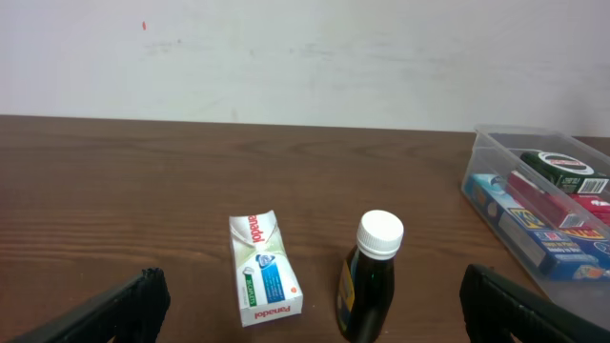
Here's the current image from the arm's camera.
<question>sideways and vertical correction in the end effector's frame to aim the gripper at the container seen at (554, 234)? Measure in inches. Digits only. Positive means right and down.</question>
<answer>[+9.5, +4.5]</answer>
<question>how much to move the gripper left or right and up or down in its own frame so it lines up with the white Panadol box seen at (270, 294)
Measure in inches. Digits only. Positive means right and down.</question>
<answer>[-1.2, +4.9]</answer>
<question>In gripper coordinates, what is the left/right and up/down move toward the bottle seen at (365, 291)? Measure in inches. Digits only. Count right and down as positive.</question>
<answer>[+1.7, +4.0]</answer>
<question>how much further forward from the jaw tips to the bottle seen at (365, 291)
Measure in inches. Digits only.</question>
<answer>3.5</answer>
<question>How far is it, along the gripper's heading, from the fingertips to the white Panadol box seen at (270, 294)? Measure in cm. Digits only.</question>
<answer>10.8</answer>
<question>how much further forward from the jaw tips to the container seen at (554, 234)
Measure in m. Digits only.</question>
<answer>0.172</answer>
